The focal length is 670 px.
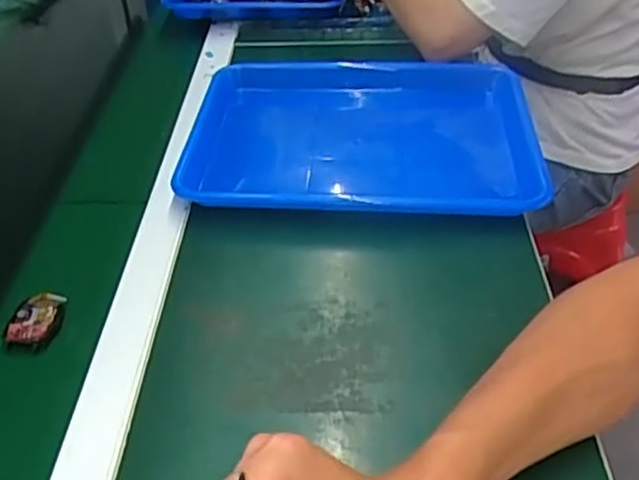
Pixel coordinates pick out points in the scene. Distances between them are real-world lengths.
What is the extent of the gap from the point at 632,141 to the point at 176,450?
78.9 cm

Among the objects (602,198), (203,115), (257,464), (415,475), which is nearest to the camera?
(257,464)

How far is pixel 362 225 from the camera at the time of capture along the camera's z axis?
0.608 meters

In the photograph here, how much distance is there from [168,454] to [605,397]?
264mm

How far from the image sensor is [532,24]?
768 millimetres

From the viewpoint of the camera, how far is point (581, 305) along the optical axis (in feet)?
1.440

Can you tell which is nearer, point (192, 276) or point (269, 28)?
point (192, 276)

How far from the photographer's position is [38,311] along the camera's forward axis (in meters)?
0.508

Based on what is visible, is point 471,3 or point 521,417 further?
point 471,3

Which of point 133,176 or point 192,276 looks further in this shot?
point 133,176

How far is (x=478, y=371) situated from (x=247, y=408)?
159 millimetres

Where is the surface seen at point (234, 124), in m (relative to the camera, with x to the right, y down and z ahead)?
(-0.090, -0.122, 0.701)

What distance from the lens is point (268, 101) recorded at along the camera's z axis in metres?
0.753

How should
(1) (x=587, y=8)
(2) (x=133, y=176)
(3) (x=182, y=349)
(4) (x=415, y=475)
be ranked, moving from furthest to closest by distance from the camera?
(2) (x=133, y=176)
(1) (x=587, y=8)
(3) (x=182, y=349)
(4) (x=415, y=475)

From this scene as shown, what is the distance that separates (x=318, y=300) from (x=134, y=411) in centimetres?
16.0

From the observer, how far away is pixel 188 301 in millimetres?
518

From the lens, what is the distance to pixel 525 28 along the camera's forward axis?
76.9cm

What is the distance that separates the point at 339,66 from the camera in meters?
0.747

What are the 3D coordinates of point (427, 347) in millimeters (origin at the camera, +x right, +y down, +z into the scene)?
(76, 76, 487)

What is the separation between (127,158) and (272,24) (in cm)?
54.9

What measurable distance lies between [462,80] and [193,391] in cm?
46.3

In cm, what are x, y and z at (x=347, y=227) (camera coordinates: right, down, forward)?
(2.4, -1.1, 60.8)

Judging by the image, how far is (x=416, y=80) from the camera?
748mm
